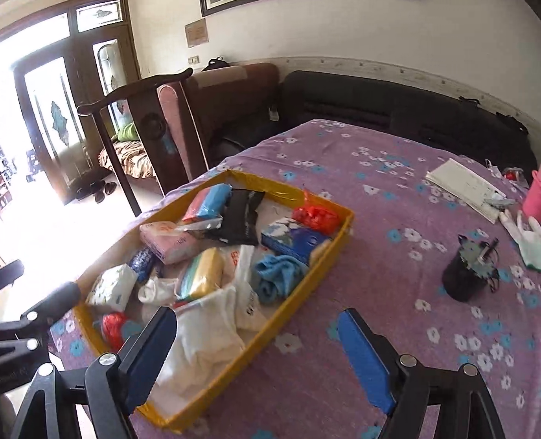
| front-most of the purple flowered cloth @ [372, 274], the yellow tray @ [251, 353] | The yellow tray. |
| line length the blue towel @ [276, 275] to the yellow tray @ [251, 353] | 81mm. |
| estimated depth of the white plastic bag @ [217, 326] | 192mm. |
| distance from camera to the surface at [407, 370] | 61mm. |
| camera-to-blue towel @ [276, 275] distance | 233mm. |
